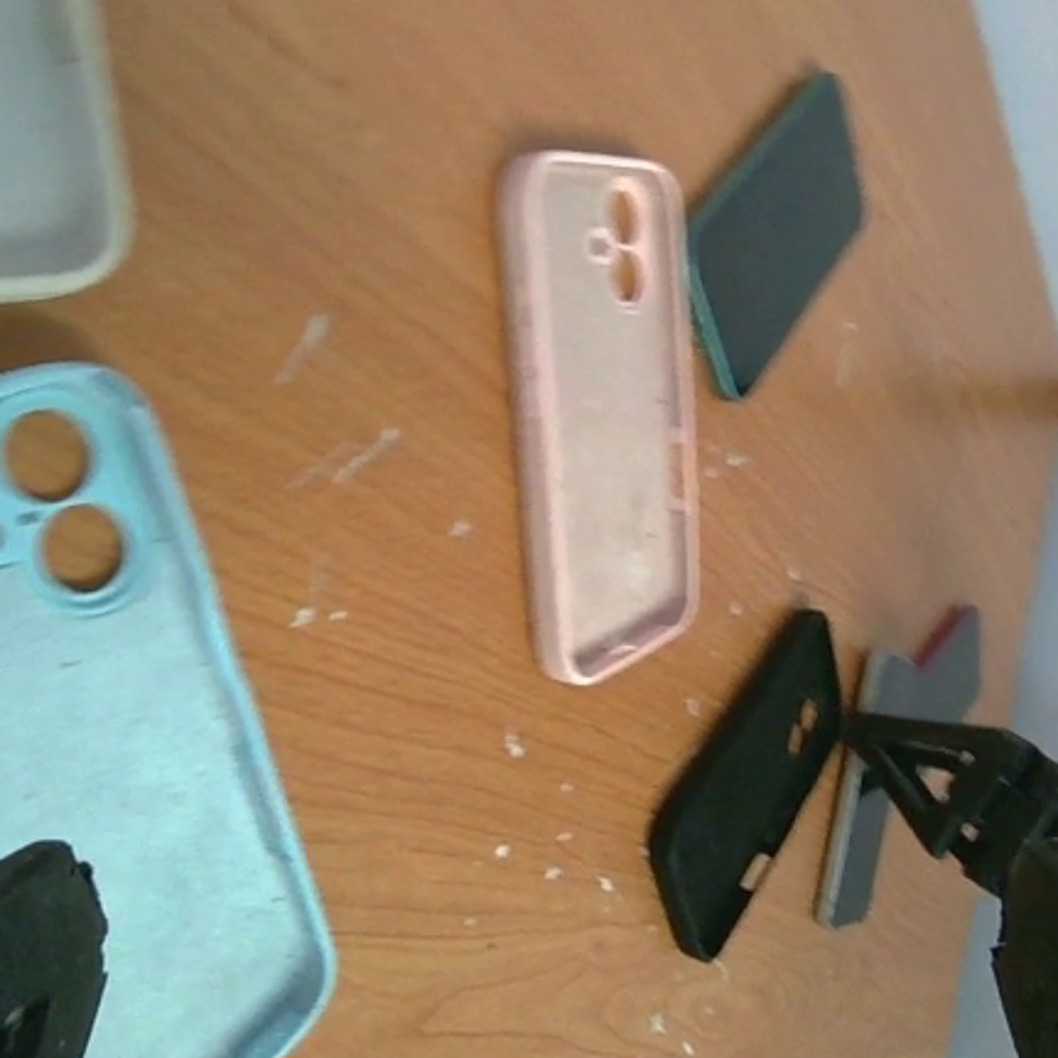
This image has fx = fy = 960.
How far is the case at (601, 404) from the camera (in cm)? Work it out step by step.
Actual size ~ 15.2 cm
Edges: (588, 155), (615, 670)
Apparent size = sqrt((615 - 588)**2 + (670 - 155)**2) = 516 px
Distance = focal length * actual size / apparent size = 960 * 15.2 / 516 = 28.3 cm
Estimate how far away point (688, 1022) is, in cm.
38.8
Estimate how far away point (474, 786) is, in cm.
26.9
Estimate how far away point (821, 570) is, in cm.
45.2
